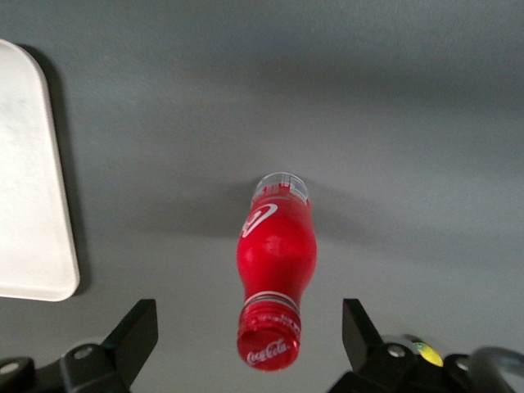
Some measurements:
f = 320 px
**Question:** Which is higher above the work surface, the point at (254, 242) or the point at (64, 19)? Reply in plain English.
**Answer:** It's the point at (254, 242).

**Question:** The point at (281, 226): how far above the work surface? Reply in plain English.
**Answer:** Its height is 12.2 cm.

